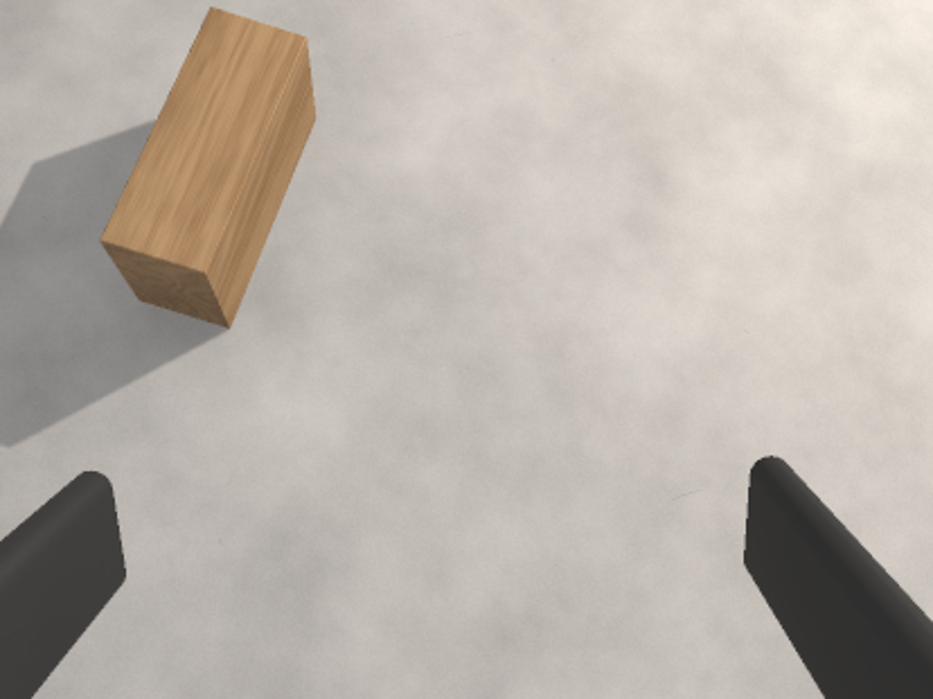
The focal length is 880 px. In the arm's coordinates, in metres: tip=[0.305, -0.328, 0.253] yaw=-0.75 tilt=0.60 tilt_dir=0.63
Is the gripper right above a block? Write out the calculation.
Block: at (215, 170)
Spot straight below the gripper: (405, 595)
Offset right in the picture ≈ -0.065 m
Offset up in the picture ≈ 0.135 m
Picture right, in the arm's axes = (cos(yaw), sin(yaw)) = (cos(-0.75), sin(-0.75)) = (0.732, -0.682)
Picture up, in the arm's axes = (-sin(yaw), cos(yaw)) = (0.682, 0.732)
Move = offset right * picture right + offset up * picture up = -0.065 * (0.732, -0.682) + 0.135 * (0.682, 0.732) = (0.044, 0.143) m
New position = tip + move = (0.305, -0.328) + (0.044, 0.143) = (0.349, -0.185) m
Distance to move = sqrt(0.044^2 + 0.143^2) = 0.150 m
Lined up (within 0.02 m)? 0.150 >= 0.02, so no
